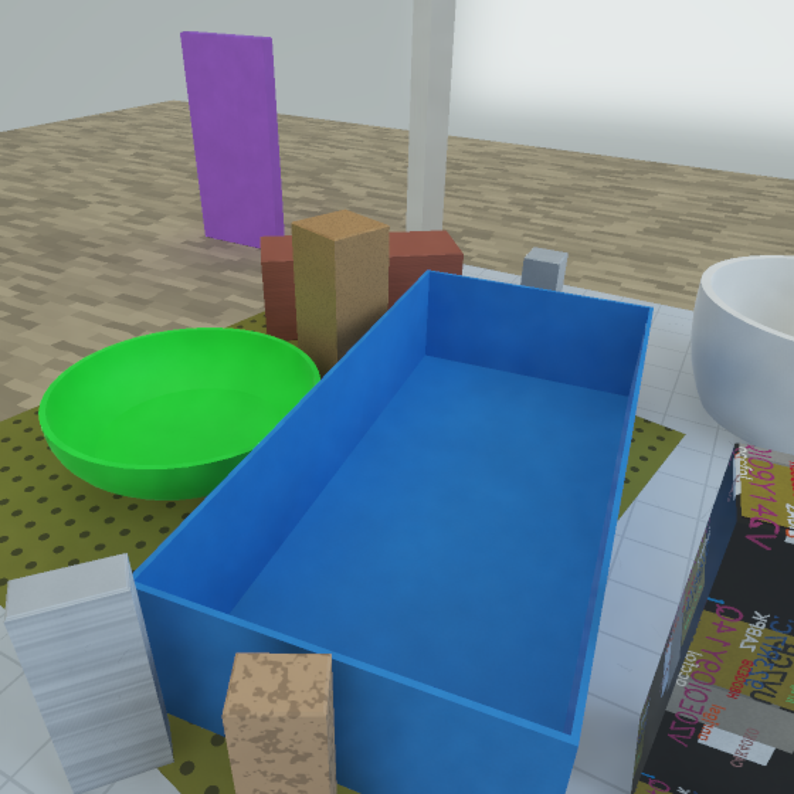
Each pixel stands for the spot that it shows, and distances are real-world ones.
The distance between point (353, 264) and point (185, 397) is 12.3 cm.
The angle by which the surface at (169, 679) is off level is 90 deg.
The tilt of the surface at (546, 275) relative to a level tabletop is 90 deg.
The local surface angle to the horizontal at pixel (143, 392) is 39 deg.
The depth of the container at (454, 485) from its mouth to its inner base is 5.7 cm.
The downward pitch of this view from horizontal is 32 deg.
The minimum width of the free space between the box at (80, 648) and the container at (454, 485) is 0.3 cm.
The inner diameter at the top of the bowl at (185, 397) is 12.7 cm.
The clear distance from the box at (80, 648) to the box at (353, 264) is 19.6 cm.
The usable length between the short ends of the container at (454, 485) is 26.8 cm.
